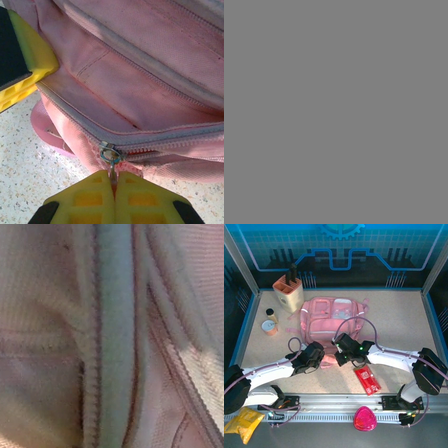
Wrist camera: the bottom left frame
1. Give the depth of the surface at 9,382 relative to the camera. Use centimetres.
8.3
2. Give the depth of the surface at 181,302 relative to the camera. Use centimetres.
8.7
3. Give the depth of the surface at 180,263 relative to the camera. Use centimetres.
8.5
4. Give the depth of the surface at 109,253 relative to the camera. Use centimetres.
7.0
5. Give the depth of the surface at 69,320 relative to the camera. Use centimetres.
7.9
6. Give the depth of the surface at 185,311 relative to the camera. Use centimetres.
8.8
